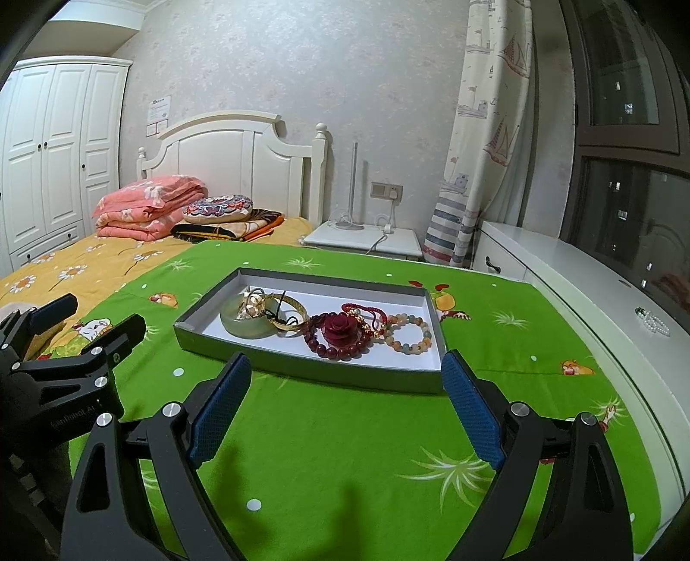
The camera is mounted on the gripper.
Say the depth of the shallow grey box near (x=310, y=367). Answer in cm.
Approximately 23.4 cm.
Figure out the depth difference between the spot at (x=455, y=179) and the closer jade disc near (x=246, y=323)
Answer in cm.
Approximately 75.0 cm.
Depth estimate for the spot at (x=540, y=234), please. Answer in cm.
Approximately 82.8 cm.
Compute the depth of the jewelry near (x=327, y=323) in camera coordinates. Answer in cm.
Approximately 30.1 cm.
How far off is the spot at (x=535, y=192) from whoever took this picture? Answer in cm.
Approximately 82.1 cm.
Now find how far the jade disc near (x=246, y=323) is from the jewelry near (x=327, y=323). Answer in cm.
Approximately 9.5 cm.
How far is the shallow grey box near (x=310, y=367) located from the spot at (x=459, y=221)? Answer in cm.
Approximately 102.9 cm.
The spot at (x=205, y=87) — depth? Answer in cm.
Approximately 124.1 cm.
